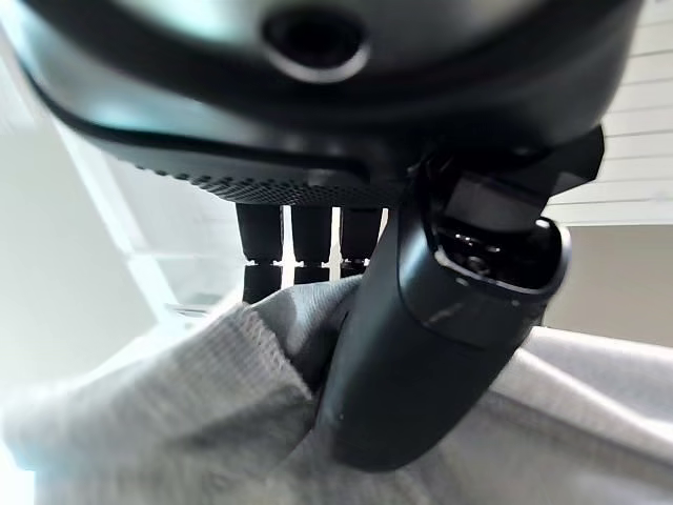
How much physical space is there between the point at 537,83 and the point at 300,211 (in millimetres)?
98

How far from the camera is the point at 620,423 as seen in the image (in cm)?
9.7

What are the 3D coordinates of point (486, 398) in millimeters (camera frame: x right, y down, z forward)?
(43, 43, 102)

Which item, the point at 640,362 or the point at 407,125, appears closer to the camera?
the point at 407,125

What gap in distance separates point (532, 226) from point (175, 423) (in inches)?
4.21

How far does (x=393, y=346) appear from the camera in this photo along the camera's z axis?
0.07 meters

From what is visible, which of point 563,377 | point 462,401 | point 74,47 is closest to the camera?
point 74,47

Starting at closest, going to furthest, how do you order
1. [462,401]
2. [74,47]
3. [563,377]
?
1. [74,47]
2. [462,401]
3. [563,377]

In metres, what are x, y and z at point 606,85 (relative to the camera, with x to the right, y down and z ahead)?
(0.039, -0.028, 0.049)

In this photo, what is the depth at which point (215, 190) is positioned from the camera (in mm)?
87

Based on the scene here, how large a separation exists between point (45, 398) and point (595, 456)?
170 mm

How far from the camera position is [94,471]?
92 millimetres

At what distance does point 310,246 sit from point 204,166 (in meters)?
0.08

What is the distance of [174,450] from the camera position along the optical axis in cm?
9.5

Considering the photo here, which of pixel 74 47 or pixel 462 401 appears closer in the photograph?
pixel 74 47

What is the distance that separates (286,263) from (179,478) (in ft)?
0.28

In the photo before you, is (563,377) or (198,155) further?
(563,377)

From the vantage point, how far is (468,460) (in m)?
0.09

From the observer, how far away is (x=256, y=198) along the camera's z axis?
0.300ft

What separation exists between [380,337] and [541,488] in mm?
82

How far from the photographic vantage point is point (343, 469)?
0.314 ft

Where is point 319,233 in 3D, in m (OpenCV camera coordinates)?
(-0.014, -0.014, 0.141)

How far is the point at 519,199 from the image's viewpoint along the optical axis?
0.06 meters
